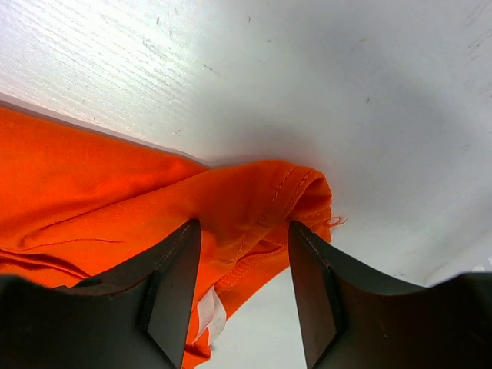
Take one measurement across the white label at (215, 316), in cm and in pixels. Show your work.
Actual size ≈ 2.0 cm
Endpoints: (198, 314), (226, 318)
Size in the image = √((226 - 198)² + (318 - 314)²) = 28 px
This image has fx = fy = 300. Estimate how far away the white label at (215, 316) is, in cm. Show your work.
Depth = focal length · actual size / size in the image = 300 · 2.0 / 28 = 21.4 cm
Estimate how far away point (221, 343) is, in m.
0.264
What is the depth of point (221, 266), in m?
0.175
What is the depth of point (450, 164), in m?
0.146
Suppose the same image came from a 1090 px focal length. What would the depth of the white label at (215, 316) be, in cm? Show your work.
Depth = focal length · actual size / size in the image = 1090 · 2.0 / 28 = 77.9 cm
